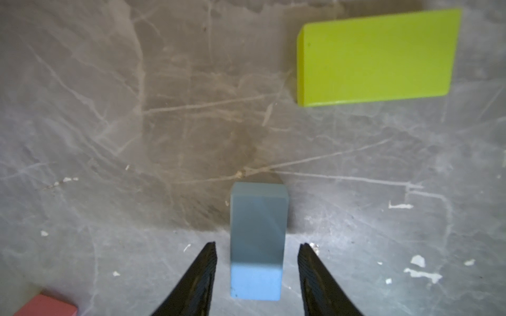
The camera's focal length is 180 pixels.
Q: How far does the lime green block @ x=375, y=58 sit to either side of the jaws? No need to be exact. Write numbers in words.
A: right by five centimetres
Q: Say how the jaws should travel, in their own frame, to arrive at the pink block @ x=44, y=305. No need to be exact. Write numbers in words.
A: left by fourteen centimetres / down by five centimetres / forward by zero centimetres
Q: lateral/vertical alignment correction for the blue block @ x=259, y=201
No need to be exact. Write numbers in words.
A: right by zero centimetres / up by three centimetres
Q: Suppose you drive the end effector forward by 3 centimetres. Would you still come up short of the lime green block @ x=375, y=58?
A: no
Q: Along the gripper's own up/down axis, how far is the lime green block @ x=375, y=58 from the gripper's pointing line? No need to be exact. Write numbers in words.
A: up by nine centimetres
